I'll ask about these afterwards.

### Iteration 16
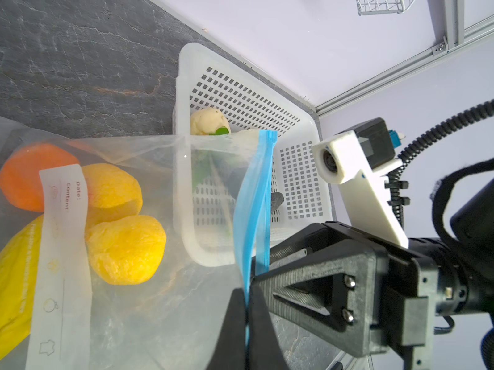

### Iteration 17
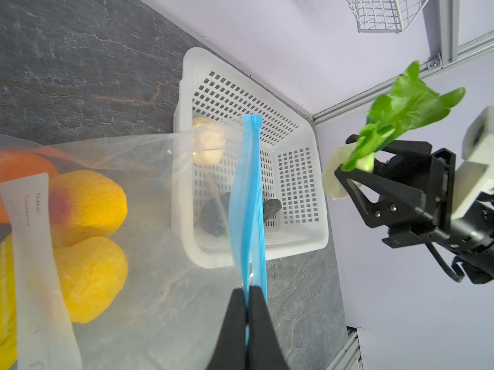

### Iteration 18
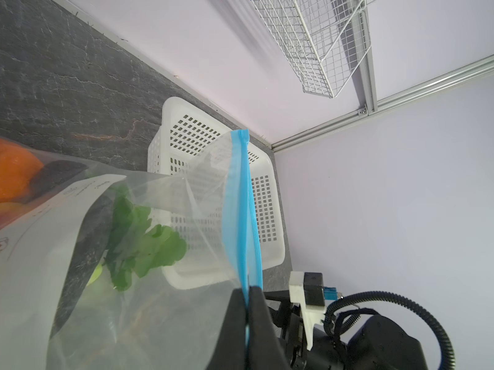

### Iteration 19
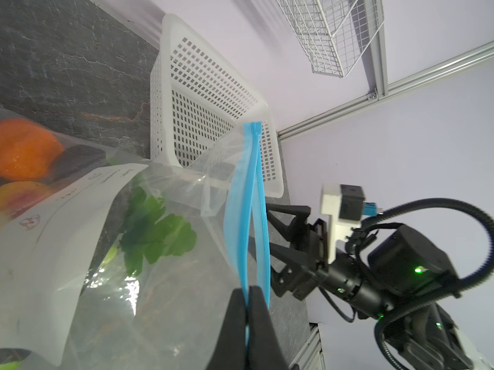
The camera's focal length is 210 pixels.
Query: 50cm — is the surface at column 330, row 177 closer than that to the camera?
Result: No.
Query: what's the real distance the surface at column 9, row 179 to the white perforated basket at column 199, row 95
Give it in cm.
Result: 39.5
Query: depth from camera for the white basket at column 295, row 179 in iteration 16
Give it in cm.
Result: 49.7
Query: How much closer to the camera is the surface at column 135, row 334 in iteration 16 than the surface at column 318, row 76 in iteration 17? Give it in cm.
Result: 38.1
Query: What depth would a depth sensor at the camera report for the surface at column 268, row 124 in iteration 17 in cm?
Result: 44.9
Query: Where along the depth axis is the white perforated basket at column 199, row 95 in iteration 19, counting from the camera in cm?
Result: 47.9
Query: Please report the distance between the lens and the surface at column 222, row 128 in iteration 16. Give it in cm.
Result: 31.0
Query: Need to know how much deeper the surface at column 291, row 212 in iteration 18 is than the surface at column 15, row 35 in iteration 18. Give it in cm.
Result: 62.9
